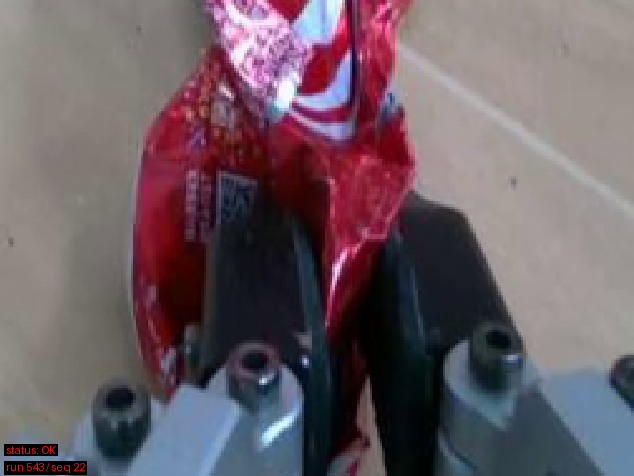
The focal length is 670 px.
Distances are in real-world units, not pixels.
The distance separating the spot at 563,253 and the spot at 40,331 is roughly twelve centimetres.
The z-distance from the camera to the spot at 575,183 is sixteen centimetres.
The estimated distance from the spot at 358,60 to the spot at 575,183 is seven centimetres.
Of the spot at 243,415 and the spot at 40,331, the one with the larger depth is the spot at 40,331.
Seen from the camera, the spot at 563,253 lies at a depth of sixteen centimetres.
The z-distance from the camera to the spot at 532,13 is seventeen centimetres.
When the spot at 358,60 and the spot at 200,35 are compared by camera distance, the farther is the spot at 200,35.
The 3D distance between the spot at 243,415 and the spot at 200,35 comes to ten centimetres.
